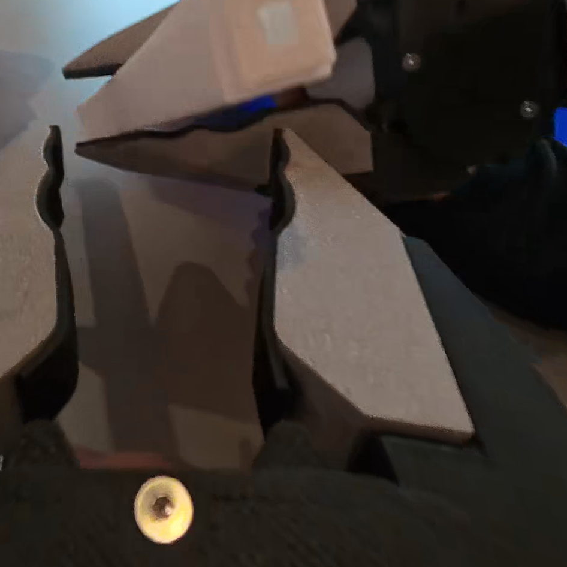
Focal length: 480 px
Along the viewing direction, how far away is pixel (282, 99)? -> 20.1cm
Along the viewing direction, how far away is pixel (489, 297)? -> 32.6cm
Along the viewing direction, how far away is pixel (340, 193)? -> 10.8cm
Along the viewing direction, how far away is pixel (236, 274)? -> 25.7cm
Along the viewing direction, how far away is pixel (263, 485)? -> 5.9cm
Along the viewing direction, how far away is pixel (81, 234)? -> 23.0cm
